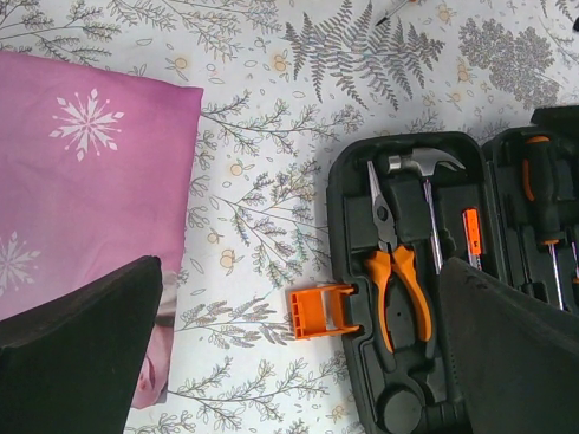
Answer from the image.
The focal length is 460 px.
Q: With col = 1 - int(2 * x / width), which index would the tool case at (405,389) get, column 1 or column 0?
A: column 0
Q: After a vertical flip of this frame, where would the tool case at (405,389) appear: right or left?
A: right
